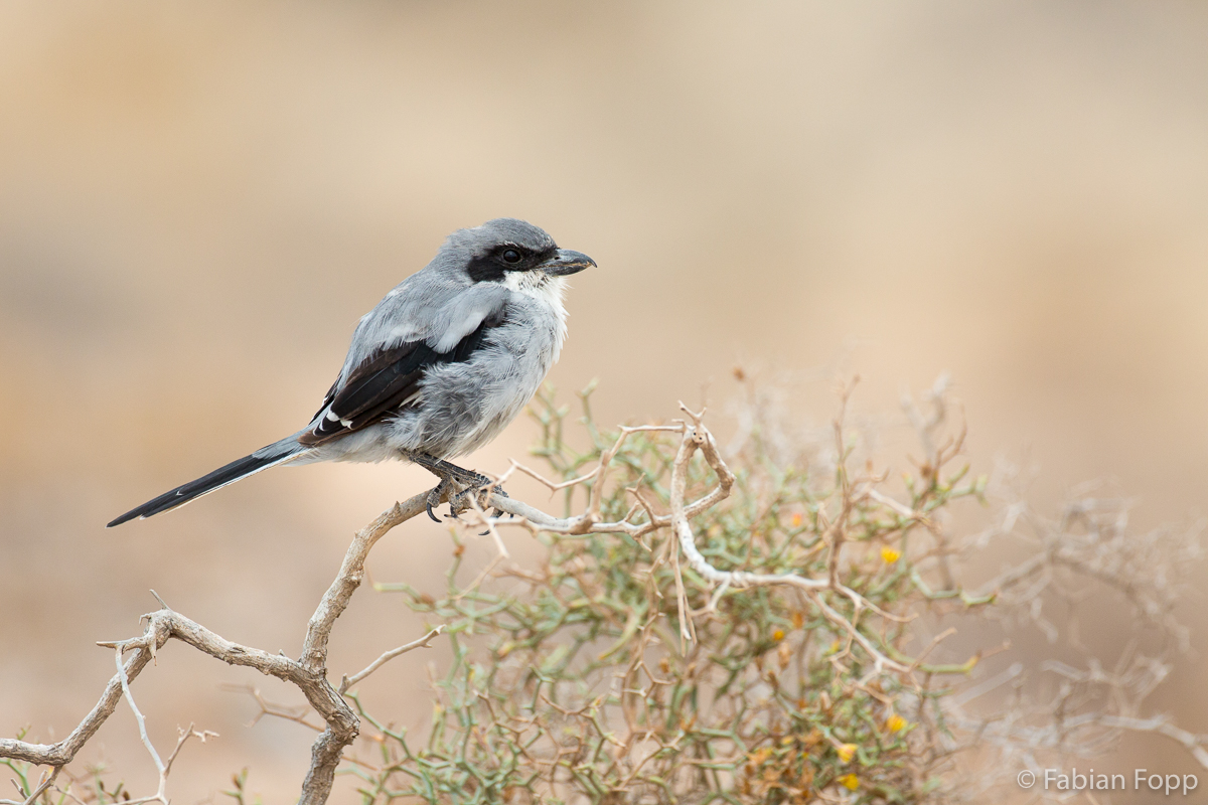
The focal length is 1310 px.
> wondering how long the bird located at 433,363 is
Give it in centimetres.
24.0
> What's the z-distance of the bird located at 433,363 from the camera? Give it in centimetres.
56.6
